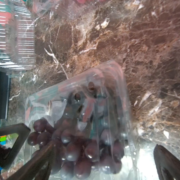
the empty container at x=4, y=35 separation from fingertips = 11.0 inches
